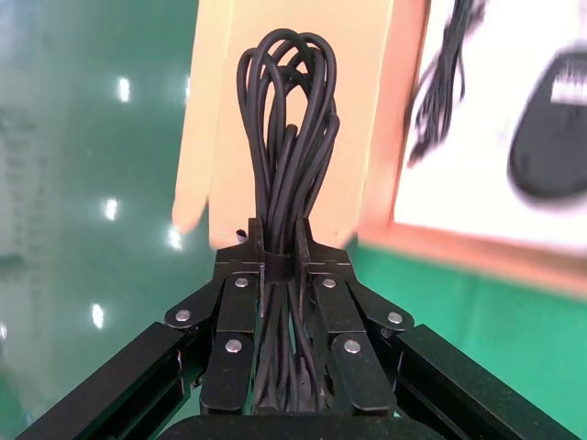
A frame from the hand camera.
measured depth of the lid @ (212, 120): 17.3 inches
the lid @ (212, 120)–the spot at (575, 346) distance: 14.8 inches
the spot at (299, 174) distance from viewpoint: 6.1 inches
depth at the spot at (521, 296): 11.8 inches
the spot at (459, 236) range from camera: 12.7 inches
